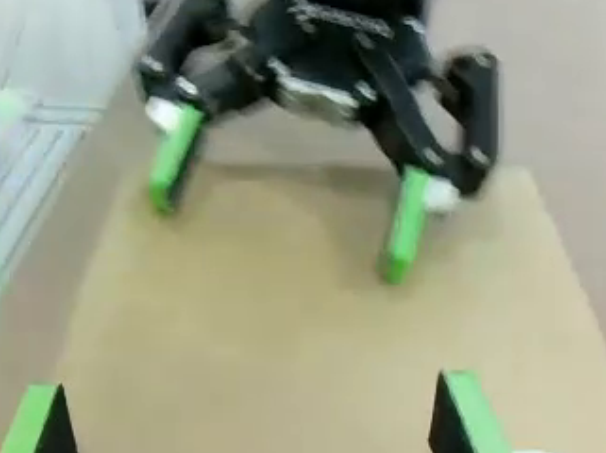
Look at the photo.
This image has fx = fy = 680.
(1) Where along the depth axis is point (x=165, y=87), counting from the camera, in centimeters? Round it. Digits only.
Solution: 27
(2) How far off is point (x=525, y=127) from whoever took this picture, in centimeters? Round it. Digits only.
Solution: 49
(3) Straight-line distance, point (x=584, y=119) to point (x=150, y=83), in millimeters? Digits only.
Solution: 359
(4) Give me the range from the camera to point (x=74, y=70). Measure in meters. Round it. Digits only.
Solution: 1.73
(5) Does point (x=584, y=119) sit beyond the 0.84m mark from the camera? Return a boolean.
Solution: False
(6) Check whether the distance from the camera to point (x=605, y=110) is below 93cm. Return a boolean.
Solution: True
